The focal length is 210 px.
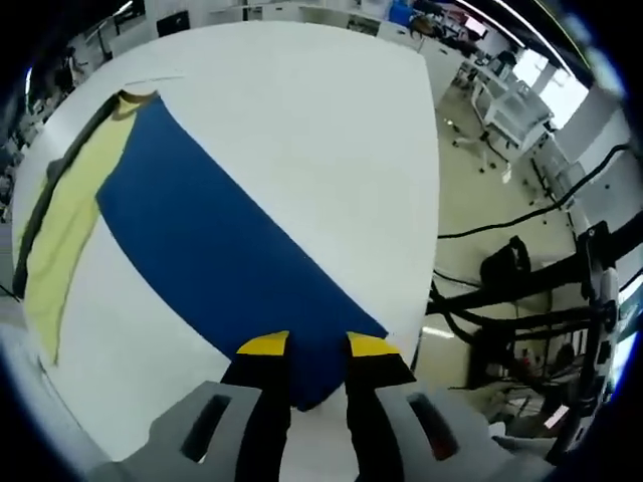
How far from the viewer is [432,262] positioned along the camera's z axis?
0.167 meters

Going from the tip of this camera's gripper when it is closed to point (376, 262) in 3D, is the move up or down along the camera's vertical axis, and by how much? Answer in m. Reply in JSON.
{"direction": "up", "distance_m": 0.039}

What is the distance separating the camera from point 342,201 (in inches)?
6.99

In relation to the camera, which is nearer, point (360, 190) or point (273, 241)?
point (273, 241)

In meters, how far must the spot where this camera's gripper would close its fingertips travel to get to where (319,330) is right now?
0.013

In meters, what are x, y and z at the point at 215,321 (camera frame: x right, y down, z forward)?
(-0.071, 0.056, 0.128)

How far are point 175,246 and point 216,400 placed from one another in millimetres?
131

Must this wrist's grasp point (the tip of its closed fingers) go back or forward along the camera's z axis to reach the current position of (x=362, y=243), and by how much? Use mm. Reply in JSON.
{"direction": "forward", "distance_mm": 38}

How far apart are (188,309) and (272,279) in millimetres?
69

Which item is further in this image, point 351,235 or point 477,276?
point 477,276

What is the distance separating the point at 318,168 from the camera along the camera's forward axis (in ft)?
0.619

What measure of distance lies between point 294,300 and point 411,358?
0.102m

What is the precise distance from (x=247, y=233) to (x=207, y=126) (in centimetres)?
15.8

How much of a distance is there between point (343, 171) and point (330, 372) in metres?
0.168

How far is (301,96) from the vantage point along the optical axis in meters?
0.236

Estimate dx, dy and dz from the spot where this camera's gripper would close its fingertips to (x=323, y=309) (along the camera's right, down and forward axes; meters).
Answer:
(-0.008, -0.008, 0.013)

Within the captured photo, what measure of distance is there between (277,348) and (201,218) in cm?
12.1

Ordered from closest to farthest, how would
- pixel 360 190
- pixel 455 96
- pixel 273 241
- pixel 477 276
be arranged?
pixel 273 241, pixel 360 190, pixel 477 276, pixel 455 96

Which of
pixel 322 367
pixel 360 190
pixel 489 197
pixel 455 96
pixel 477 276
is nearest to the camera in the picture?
pixel 322 367

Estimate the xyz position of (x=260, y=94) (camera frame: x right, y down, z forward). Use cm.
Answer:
(-7.8, -19.8, 23.1)

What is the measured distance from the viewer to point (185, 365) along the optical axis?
11.4 centimetres

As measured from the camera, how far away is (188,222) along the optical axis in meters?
0.152

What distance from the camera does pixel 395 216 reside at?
179mm

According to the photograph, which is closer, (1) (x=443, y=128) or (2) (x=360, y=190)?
(2) (x=360, y=190)

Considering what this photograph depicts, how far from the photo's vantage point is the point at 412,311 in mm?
149

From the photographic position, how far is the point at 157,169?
0.168m

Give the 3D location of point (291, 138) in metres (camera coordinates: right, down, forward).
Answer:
(-0.027, -0.107, 0.201)
